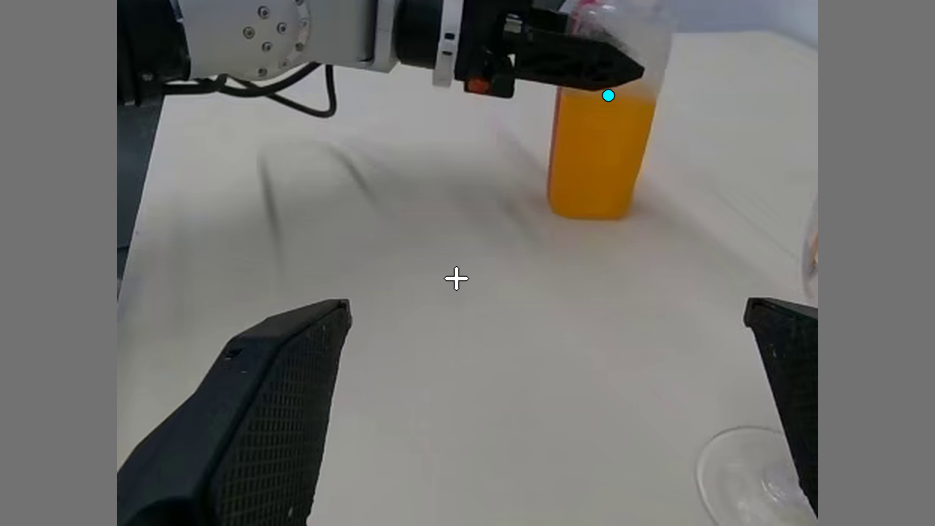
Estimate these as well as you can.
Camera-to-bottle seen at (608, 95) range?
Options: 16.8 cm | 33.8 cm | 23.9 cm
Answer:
33.8 cm
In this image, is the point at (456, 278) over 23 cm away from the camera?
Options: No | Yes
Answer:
Yes
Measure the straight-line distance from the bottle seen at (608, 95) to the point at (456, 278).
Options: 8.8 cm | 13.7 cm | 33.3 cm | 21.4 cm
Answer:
13.7 cm
